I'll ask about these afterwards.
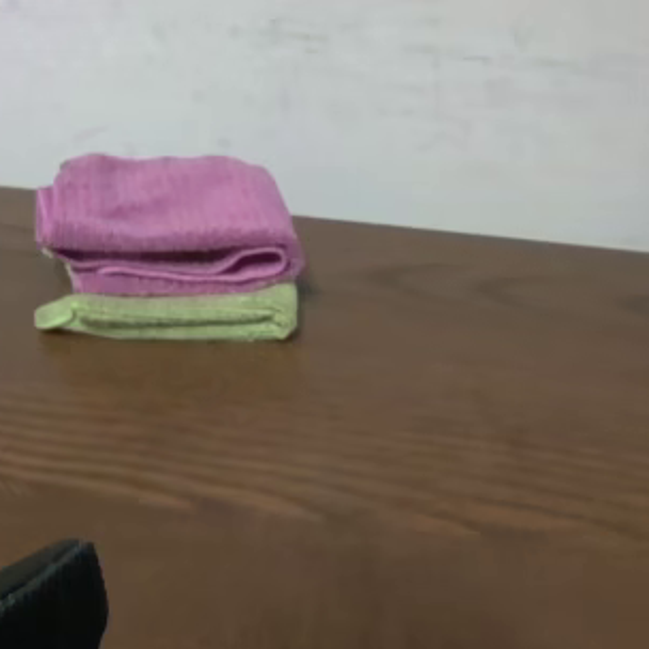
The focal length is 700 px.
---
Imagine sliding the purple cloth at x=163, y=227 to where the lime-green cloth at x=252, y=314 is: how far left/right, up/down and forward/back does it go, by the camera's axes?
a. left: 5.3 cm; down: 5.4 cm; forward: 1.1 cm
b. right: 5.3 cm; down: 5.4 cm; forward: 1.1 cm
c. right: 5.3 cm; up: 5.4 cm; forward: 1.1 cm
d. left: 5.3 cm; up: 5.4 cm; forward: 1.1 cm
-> b
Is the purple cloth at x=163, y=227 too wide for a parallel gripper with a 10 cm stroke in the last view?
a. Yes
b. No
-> a
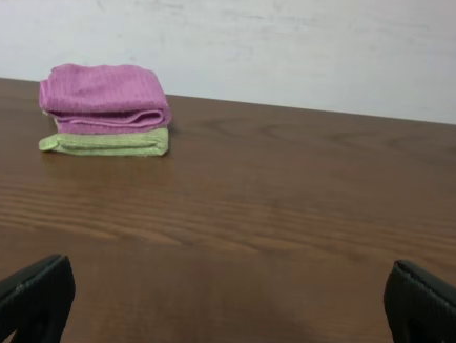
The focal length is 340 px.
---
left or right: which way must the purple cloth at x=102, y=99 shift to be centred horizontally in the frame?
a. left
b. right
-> b
